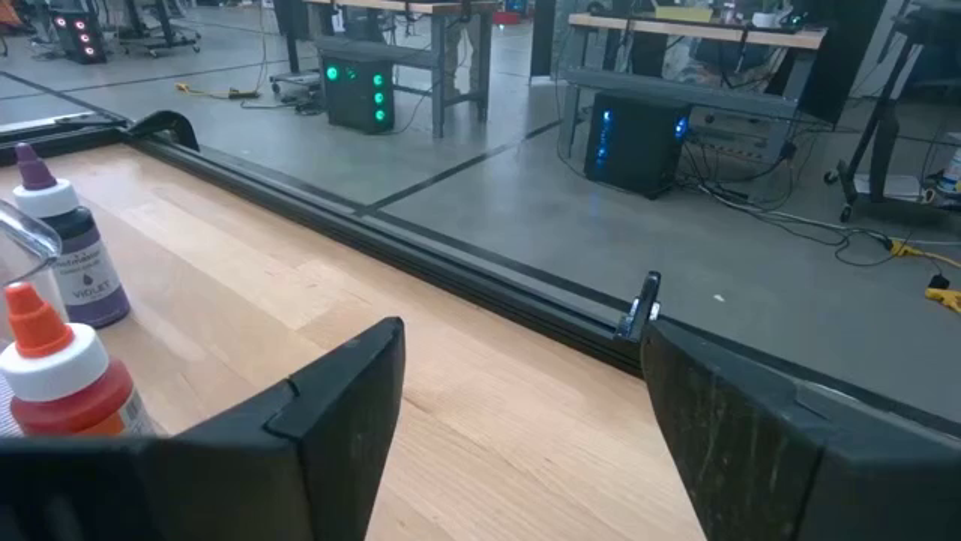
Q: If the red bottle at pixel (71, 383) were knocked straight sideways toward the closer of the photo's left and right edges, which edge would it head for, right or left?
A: Left
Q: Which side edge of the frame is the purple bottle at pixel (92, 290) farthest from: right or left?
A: Right
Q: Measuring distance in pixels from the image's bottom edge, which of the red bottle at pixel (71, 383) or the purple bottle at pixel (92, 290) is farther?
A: The purple bottle
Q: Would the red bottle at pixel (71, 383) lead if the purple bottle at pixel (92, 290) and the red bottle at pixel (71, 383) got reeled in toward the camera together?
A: Yes
